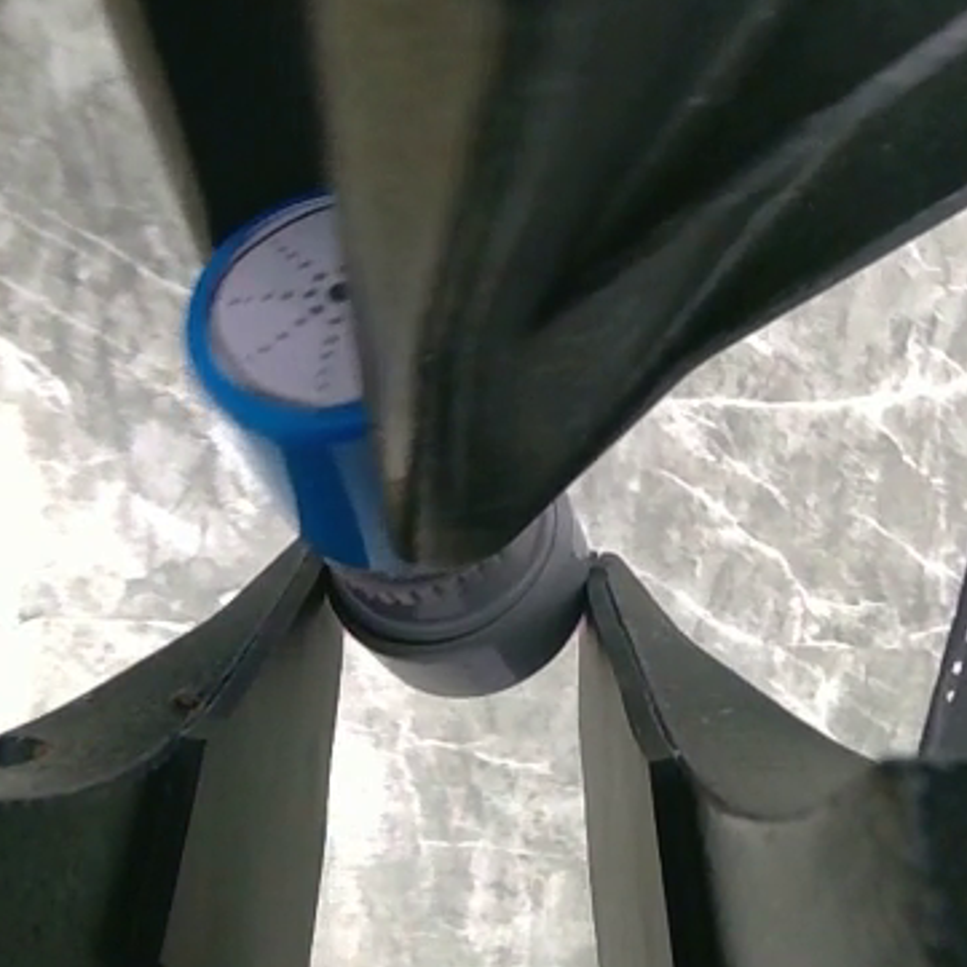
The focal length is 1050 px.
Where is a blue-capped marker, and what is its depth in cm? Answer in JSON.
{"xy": [271, 330], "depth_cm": 9.0}
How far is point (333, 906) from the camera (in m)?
0.31
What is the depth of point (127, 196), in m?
0.25
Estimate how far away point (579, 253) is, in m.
0.07
